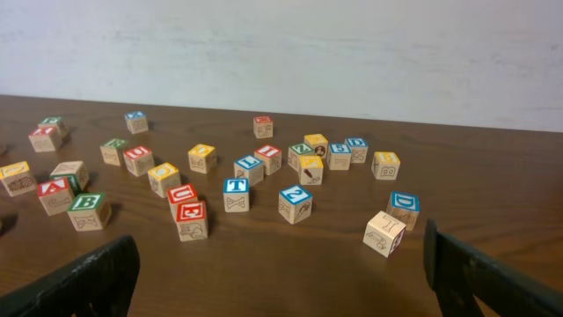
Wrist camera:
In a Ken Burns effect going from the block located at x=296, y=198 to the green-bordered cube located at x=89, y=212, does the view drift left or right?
left
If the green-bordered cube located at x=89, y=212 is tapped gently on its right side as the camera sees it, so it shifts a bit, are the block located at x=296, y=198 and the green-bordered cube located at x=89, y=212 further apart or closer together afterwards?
further apart
